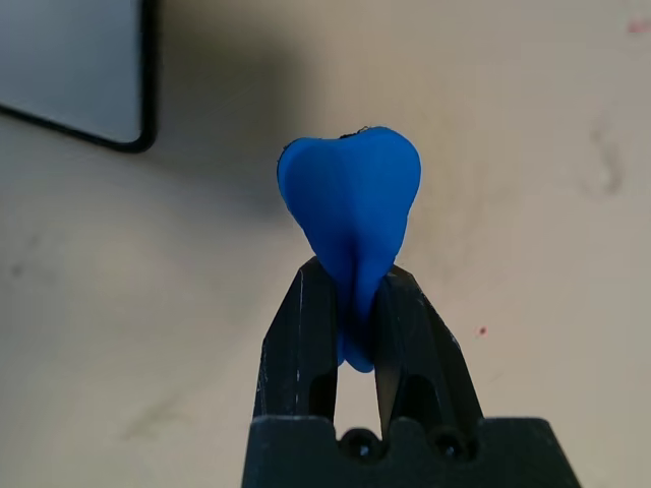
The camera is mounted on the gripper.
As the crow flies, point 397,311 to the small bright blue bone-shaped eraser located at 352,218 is 0.024 m.
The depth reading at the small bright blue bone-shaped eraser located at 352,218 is 0.095 m.
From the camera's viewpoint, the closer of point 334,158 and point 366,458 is point 366,458.
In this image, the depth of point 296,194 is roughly 0.094 m.
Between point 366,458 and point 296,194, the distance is 0.057 m.
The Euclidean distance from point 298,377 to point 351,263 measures 0.034 m.
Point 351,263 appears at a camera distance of 0.101 m.
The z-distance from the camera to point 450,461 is 0.060 m.
